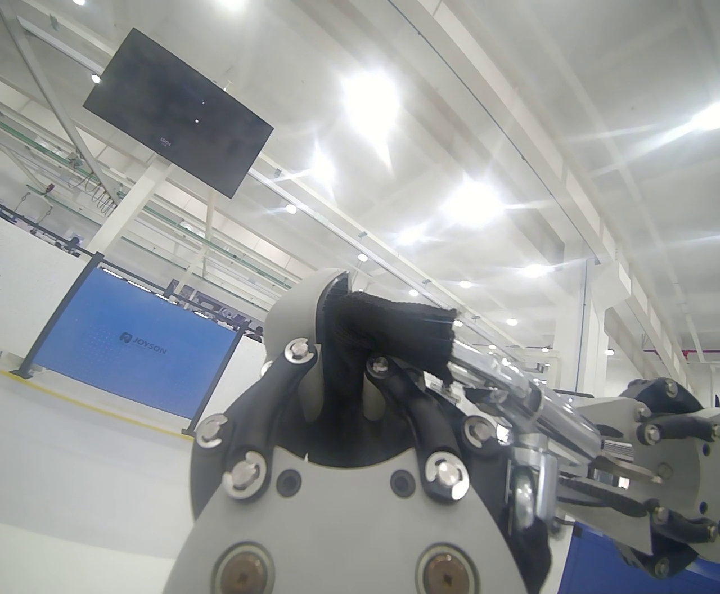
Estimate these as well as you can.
How far does the surface at [545, 198] sit from the surface at [179, 450]?
(A) 4.12 m
(B) 15.55 m
(C) 8.01 m
(C) 8.01 m
What distance is there between the surface at [413, 58] and the surface at [73, 175]?
(A) 8.47 m
(B) 3.89 m
(C) 40.29 m
(D) 18.48 m
(A) 8.47 m
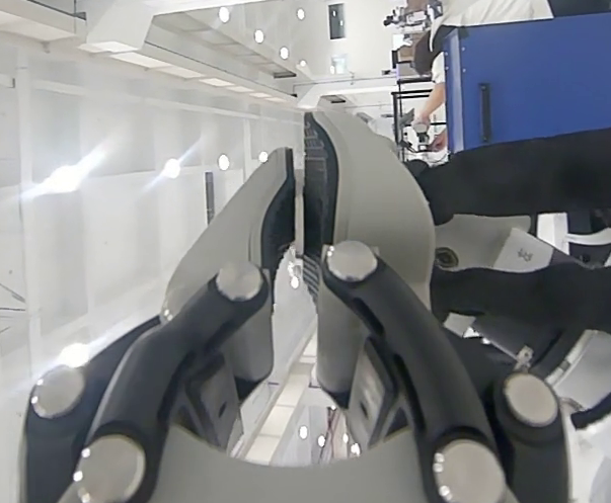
How far does the surface at [91, 256] sit from the surface at [356, 71]?
(A) 4.51 m
(B) 7.74 m
(A) 4.51 m
What distance is there between the surface at [534, 109] and the surface at [186, 156]?
(A) 11.02 m
(B) 3.76 m
(C) 6.44 m
(C) 6.44 m
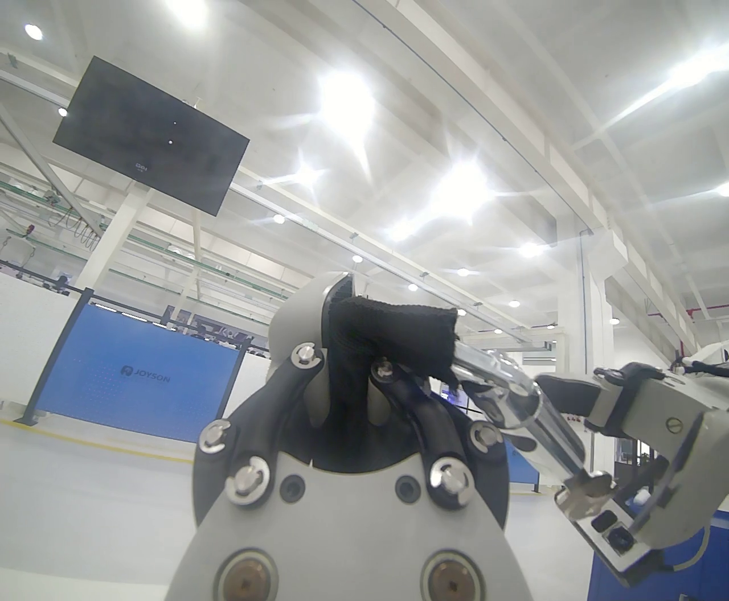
How far does the surface at [577, 352] sit from the surface at [540, 554]?
(A) 3.13 m
(B) 5.25 m
(B) 5.25 m
What distance is there between the surface at [552, 31] and the surface at [592, 210]?
(A) 3.80 m
(B) 2.18 m
(A) 3.80 m
